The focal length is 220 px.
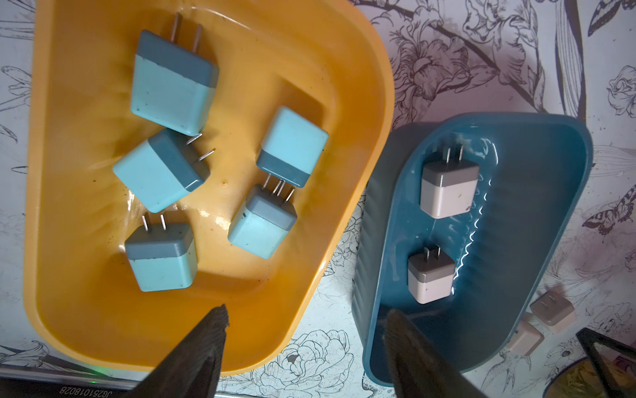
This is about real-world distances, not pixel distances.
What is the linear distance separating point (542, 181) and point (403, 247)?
0.131m

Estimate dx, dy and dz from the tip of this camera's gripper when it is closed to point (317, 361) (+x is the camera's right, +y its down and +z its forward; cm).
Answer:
(1.1, 15.3, 19.6)

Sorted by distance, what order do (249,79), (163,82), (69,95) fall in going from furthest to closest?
(249,79), (163,82), (69,95)

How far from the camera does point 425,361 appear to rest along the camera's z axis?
0.213 ft

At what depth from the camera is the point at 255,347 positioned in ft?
0.609

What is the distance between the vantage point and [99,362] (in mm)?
149

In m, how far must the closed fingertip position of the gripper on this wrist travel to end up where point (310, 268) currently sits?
0.071

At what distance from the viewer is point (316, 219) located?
0.587 ft

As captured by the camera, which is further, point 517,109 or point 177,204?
point 517,109

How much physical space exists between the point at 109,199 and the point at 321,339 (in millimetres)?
258

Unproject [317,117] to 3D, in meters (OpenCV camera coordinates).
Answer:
(0.007, -0.060, 0.184)

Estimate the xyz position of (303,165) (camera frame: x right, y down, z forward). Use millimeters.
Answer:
(-4, -21, 167)

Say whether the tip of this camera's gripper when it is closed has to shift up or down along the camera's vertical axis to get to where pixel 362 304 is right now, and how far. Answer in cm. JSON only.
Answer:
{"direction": "down", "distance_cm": 4.4}

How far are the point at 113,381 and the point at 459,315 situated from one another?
1.303ft

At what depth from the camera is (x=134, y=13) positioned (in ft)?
0.418

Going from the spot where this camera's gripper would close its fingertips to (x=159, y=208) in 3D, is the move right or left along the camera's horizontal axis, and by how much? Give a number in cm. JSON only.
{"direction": "left", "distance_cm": 10.7}

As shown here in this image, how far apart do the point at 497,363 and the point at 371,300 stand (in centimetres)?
37.9

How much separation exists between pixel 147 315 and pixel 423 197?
0.857 feet

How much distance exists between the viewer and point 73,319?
0.481 feet

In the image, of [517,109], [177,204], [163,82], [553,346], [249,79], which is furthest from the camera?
[553,346]

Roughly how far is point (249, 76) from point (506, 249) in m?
0.287

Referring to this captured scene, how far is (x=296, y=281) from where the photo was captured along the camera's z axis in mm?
180

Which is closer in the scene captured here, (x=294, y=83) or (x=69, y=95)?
(x=69, y=95)

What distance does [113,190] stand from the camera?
16.3 cm

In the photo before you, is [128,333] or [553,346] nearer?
[128,333]

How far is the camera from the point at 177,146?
0.149 metres

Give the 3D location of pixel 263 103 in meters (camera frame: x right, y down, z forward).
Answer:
(-0.036, -0.067, 0.173)
